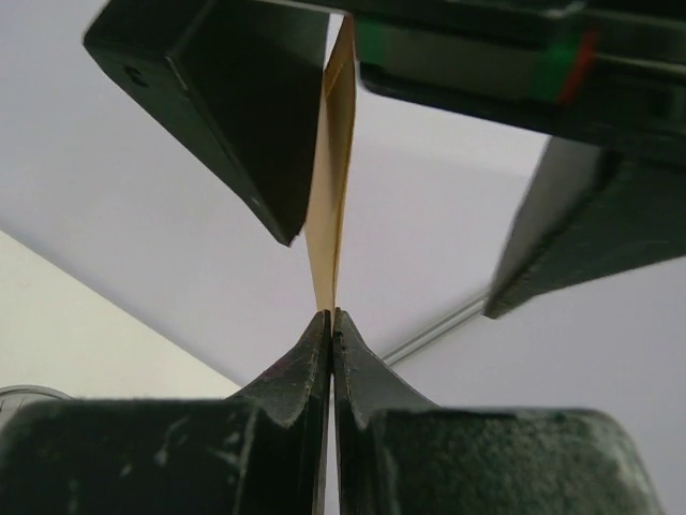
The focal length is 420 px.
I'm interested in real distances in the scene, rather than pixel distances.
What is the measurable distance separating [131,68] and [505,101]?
0.235 ft

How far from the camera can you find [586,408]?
2.359 feet

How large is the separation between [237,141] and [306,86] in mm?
31

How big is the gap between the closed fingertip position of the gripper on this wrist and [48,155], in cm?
57.7

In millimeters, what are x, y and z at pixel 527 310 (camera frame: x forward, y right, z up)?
(877, 388, -104)

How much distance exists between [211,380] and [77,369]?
287 mm

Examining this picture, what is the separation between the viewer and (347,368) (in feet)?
0.301

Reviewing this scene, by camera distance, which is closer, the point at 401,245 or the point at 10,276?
the point at 10,276

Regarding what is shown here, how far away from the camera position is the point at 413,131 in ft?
2.211

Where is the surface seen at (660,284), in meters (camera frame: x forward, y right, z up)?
(0.784, 0.600, -0.045)

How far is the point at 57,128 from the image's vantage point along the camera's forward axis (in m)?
0.533

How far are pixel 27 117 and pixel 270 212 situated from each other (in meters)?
0.569

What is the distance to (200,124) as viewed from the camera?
0.088 metres

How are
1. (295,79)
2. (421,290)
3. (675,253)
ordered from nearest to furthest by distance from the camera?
(675,253) < (295,79) < (421,290)

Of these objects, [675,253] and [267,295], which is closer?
[675,253]

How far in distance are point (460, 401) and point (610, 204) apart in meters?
0.835

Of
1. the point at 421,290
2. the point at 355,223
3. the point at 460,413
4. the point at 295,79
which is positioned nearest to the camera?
the point at 460,413

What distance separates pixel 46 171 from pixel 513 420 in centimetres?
68.1

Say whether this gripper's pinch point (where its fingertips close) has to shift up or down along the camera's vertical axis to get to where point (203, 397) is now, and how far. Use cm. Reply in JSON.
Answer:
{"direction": "down", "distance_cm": 22.5}

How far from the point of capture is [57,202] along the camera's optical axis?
585mm

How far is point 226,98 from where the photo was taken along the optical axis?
0.287ft

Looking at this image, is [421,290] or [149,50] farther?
[421,290]

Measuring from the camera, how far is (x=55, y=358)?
0.533 m

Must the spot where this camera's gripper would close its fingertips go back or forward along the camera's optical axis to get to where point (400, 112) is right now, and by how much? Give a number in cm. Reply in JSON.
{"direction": "forward", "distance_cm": 49.7}

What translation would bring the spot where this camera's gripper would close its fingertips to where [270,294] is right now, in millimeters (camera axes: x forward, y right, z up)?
(631, -130, -42)

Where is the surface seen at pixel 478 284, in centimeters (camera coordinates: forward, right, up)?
(92.4, 29.9, -5.2)

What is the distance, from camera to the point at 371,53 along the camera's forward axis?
59 millimetres
